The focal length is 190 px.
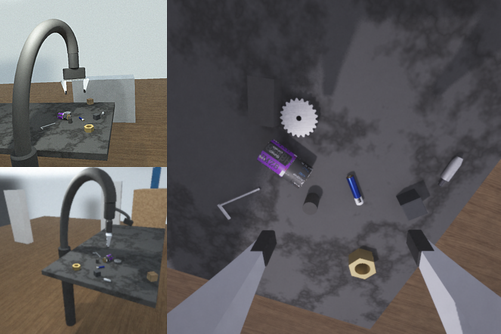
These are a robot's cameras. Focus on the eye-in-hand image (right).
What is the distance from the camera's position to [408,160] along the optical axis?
0.798 ft

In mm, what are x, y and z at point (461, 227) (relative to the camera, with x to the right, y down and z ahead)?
(748, 356, 1099)

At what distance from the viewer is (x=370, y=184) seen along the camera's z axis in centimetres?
25.9

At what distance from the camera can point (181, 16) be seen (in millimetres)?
200

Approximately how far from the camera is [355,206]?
0.273 m

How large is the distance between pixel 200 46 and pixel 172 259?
35.5 cm

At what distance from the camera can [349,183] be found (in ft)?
0.817

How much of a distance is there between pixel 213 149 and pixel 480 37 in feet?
1.107

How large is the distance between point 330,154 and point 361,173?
0.048m

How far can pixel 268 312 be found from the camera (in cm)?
148.7

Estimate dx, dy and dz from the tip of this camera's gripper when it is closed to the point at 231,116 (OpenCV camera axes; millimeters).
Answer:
(-133, -110, 110)

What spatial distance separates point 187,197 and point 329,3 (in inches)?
12.54

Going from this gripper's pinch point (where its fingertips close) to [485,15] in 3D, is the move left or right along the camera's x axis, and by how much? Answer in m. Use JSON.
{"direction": "right", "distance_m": 0.145}

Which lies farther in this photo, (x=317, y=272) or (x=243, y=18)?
(x=317, y=272)

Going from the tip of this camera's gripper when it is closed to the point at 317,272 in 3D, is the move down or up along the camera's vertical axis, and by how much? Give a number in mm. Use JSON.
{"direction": "down", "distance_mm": 136}

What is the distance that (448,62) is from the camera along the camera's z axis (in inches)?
7.92

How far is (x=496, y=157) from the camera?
0.773 feet

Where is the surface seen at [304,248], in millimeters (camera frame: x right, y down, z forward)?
(-49, 135, 308)

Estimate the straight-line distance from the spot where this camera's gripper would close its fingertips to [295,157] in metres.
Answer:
0.131

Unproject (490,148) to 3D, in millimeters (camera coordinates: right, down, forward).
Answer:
(194, -23, 232)

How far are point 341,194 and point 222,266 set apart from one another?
0.259 meters

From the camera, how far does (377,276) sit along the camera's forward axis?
0.321m

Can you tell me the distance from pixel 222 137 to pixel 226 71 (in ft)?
0.265

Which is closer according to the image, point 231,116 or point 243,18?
point 243,18
